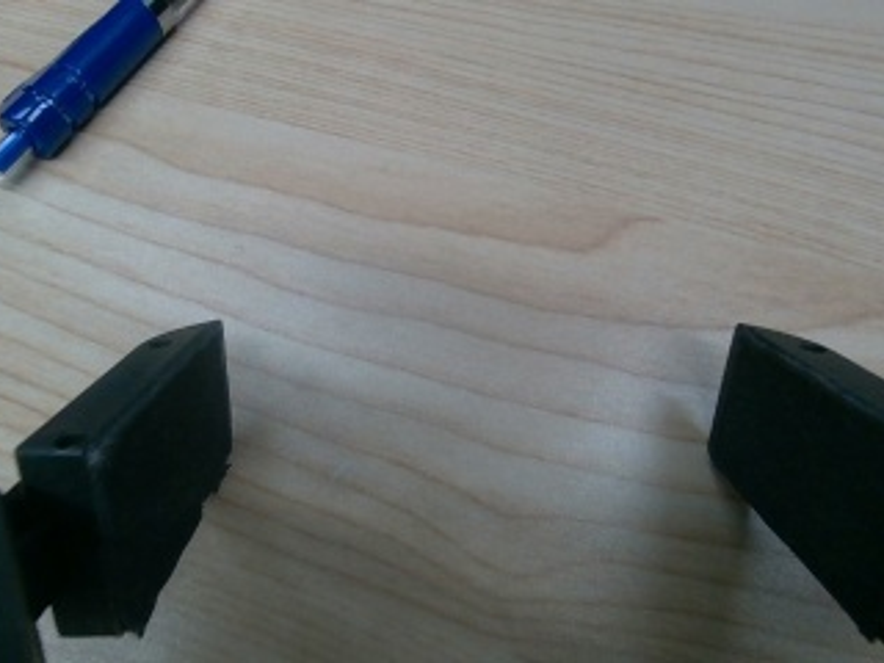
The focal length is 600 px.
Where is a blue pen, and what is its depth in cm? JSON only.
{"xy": [59, 98], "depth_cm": 12.8}
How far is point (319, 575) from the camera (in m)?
0.094
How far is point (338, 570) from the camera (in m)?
0.094
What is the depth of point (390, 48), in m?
0.148
